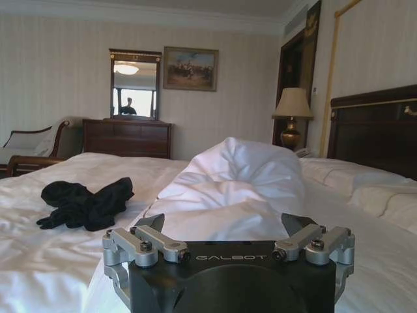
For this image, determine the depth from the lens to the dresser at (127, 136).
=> 3.42 m
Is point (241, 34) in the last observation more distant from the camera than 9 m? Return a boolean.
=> false
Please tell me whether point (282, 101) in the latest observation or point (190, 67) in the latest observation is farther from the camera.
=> point (190, 67) in the latest observation
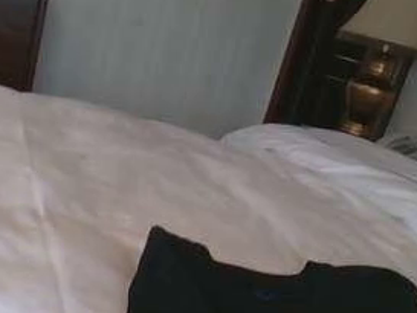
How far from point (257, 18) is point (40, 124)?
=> 2.92 m
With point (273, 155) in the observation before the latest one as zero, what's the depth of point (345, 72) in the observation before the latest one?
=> 1.36 m
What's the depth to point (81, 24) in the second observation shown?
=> 3.51 m
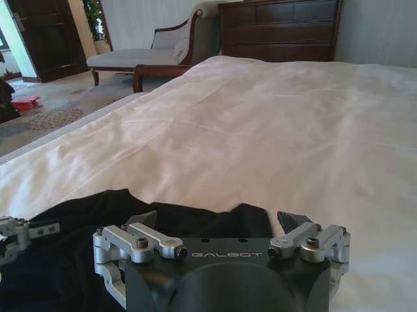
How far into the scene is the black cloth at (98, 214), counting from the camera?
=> 0.31 m
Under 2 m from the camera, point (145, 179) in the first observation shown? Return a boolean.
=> true
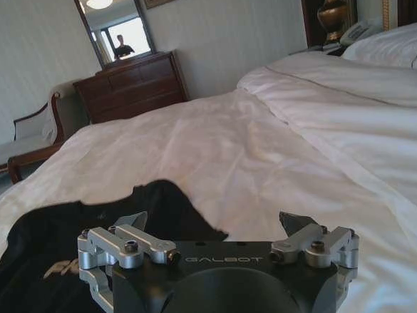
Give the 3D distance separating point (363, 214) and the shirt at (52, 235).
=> 0.64 m
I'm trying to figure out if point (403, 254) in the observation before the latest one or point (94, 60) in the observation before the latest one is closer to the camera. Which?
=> point (403, 254) in the observation before the latest one
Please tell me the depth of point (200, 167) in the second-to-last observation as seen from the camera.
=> 0.48 m
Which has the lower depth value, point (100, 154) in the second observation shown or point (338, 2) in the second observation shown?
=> point (100, 154) in the second observation shown
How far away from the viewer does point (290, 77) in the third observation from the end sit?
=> 3.91 m
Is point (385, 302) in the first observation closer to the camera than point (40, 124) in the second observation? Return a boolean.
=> true
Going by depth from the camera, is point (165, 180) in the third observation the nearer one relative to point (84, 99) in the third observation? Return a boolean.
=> true
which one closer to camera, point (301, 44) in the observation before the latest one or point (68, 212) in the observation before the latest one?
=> point (68, 212) in the observation before the latest one
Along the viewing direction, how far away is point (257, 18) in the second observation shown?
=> 3.90 m
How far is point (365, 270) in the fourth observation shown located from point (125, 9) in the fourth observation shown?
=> 3.54 m
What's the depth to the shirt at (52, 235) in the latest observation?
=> 0.64 m
